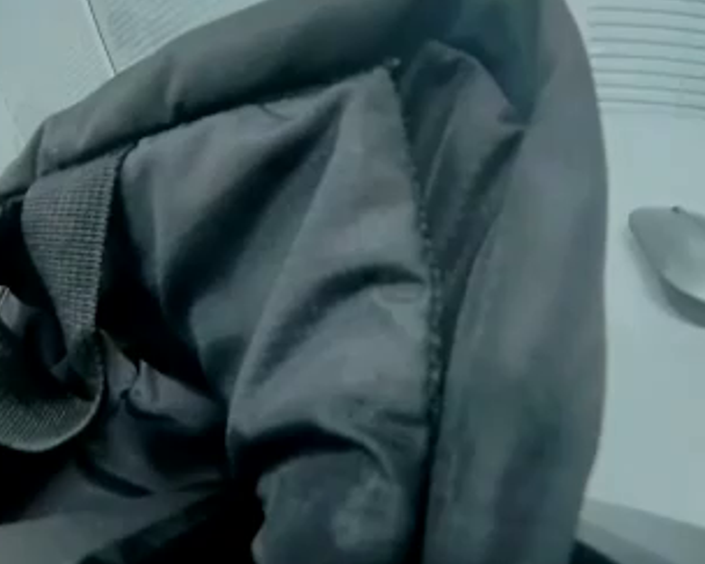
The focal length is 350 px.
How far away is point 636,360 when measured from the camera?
0.403 ft

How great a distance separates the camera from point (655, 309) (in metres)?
0.140

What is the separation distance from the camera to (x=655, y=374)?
0.115 metres

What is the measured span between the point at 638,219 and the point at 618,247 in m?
0.028

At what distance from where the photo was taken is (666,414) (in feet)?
0.327

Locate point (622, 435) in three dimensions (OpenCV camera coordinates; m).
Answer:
(0.101, 0.055, 0.101)

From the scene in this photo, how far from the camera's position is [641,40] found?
0.349 meters

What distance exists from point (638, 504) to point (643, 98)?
22.41 inches

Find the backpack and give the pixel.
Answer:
(374, 240)

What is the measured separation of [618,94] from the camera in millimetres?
408

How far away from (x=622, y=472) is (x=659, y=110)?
565 millimetres

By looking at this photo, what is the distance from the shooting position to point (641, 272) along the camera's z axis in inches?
6.42

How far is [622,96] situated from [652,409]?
1.719 ft

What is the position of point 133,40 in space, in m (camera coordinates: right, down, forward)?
(-0.570, -0.635, 0.753)

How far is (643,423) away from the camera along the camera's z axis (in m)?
0.101
